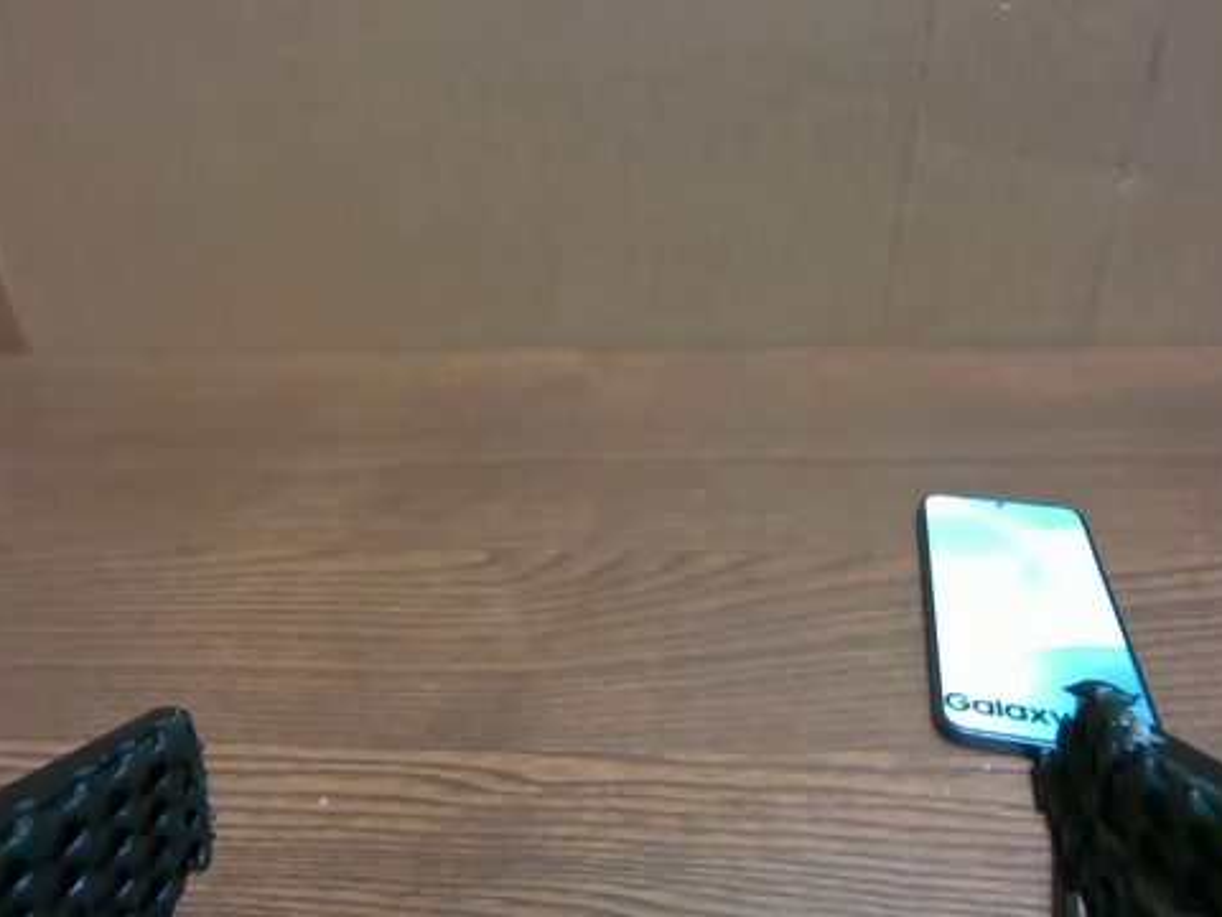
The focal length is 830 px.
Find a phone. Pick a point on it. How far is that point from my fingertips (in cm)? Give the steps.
Where the fingertips would meet: at (597, 753), depth ≈ 9.5 cm
Phone: at (1024, 625), depth ≈ 33.7 cm
Forward = object depth − fingertip depth = 33.7 − 9.5 = 24.2 cm
Right of the fingertips ≈ 17.2 cm
Down from the fingertips ≈ 3.4 cm
Straight-line distance = √(forward² + right² + down²) = √(24.2² + 17.2² + 3.4²) = 29.9 cm
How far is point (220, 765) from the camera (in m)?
0.30
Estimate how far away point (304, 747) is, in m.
0.31
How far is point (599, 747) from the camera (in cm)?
30.3
